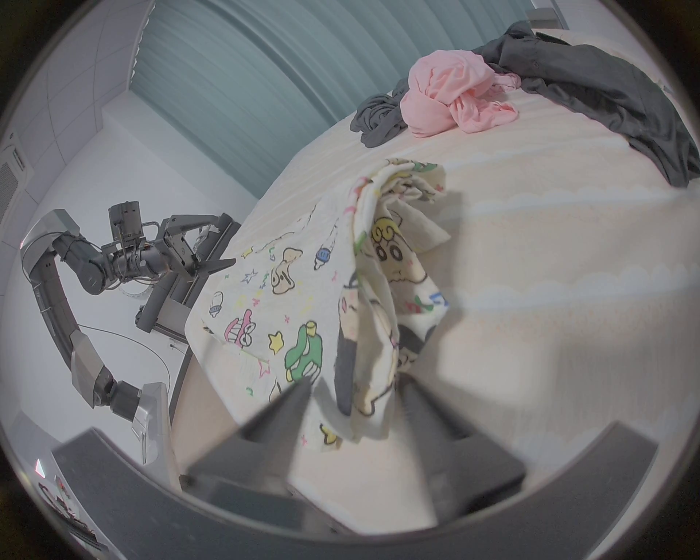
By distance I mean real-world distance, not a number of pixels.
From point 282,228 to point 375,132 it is 27.3 centimetres.
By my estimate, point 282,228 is 39.0 centimetres from the camera.
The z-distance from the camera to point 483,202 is 12.4 centimetres.
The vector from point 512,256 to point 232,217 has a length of 264.7 centimetres.
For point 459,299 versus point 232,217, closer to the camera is point 459,299.
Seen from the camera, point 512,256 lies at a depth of 9.3 centimetres.
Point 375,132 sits 29.8 centimetres from the camera.
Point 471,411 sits 6.9 centimetres from the camera.
